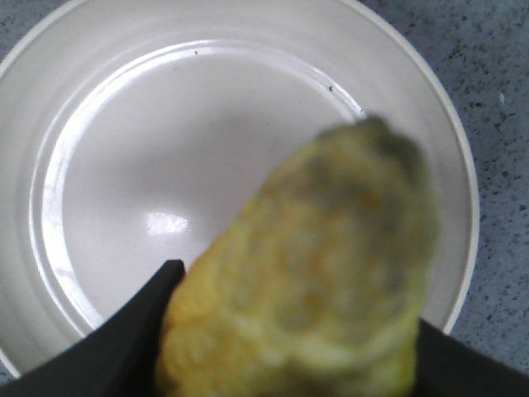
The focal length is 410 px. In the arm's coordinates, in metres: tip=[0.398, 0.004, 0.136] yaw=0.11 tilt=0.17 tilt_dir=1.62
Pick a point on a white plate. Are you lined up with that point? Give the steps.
White plate: pixel (150, 113)
Going straight down, the gripper lands at: (251, 223)
Offset right in the image: about -0.042 m
Offset up in the image: about 0.046 m
Image right, in the arm's axes = (cos(yaw), sin(yaw)) = (cos(0.11), sin(0.11)) = (0.994, 0.110)
Image up, in the arm's axes = (-sin(yaw), cos(yaw)) = (-0.110, 0.994)
Move = offset right * image right + offset up * image up = -0.042 * (0.994, 0.110) + 0.046 * (-0.110, 0.994) = (-0.047, 0.041) m
New position = tip + move = (0.398, 0.004) + (-0.047, 0.041) = (0.351, 0.045) m
Distance to move = sqrt((-0.047)^2 + 0.041^2) = 0.062 m
Lined up (within 0.02 m)? 0.062 >= 0.02, so no
